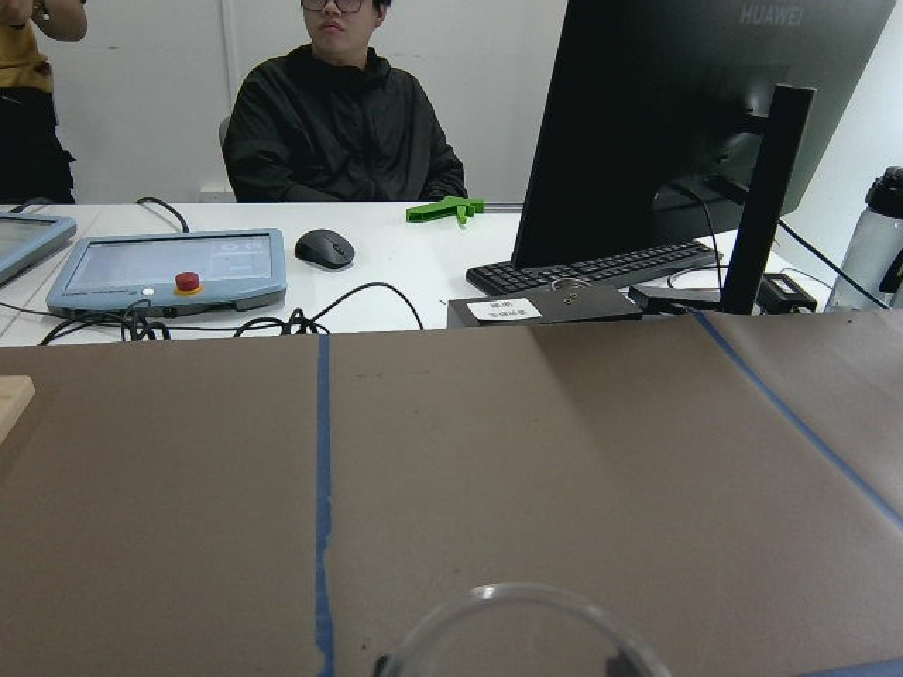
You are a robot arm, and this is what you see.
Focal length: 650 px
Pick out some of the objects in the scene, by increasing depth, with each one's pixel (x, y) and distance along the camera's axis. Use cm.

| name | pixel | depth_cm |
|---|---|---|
| wooden block | [16, 391] | 50.6 |
| black computer monitor | [653, 109] | 67.4 |
| black box | [597, 302] | 81.1 |
| black box | [778, 294] | 95.1 |
| black computer mouse | [323, 247] | 102.2 |
| black keyboard | [658, 261] | 106.5 |
| green clamp | [462, 208] | 123.5 |

